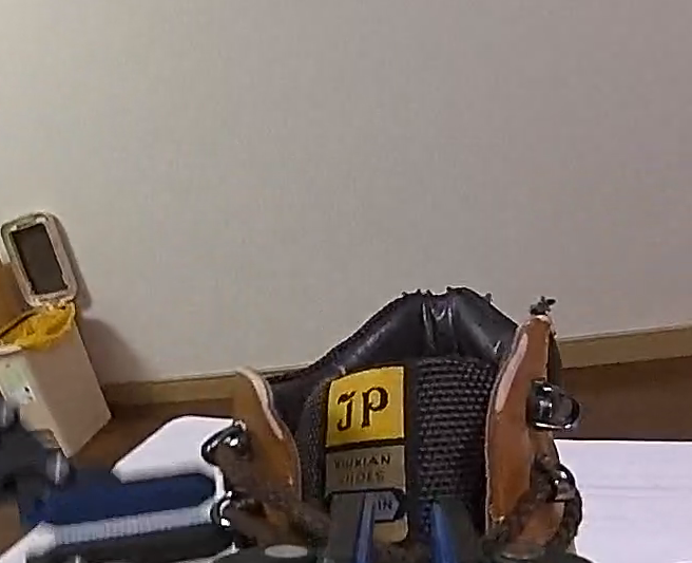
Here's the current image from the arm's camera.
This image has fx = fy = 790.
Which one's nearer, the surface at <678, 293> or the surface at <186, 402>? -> surface at <678, 293>
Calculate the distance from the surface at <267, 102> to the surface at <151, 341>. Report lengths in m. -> 0.90
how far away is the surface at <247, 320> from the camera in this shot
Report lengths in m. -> 2.24
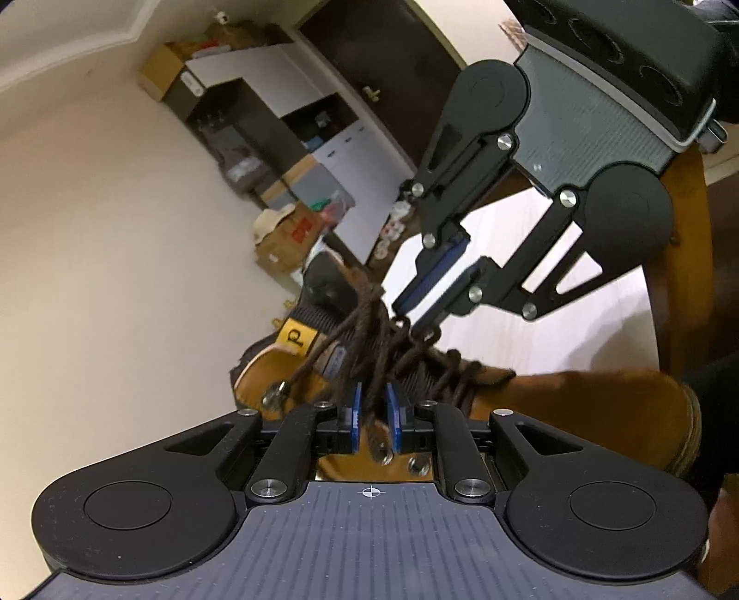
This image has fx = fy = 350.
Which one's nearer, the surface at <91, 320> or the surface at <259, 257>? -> surface at <91, 320>
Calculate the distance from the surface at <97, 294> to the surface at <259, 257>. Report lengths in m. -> 1.07
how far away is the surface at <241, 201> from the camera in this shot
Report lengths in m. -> 2.21
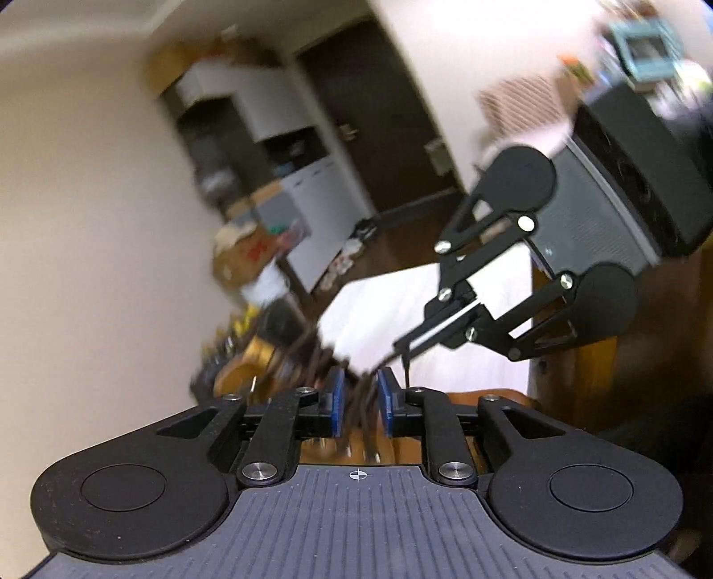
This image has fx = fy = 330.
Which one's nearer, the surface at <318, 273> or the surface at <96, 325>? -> surface at <96, 325>
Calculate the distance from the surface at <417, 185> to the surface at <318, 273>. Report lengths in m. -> 1.58
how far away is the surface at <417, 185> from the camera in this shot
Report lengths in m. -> 3.46
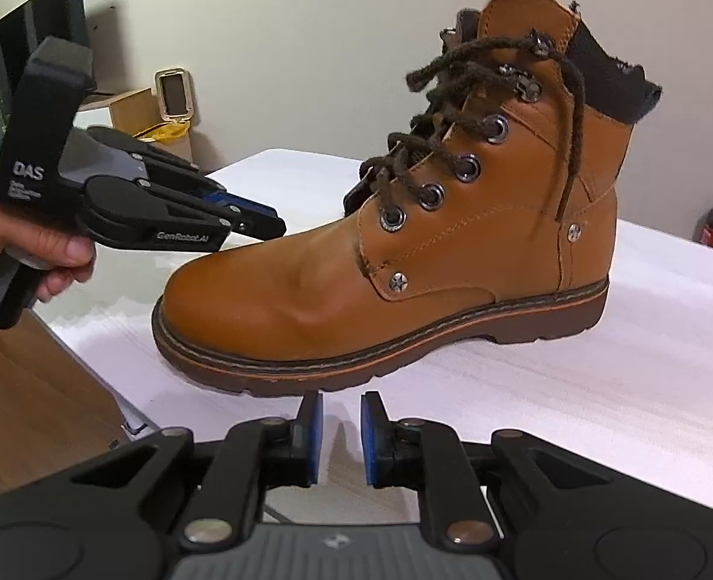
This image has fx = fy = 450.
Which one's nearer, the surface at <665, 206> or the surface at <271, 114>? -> surface at <665, 206>
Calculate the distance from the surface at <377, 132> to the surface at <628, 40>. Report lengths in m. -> 1.16
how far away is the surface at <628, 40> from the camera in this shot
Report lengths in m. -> 1.21
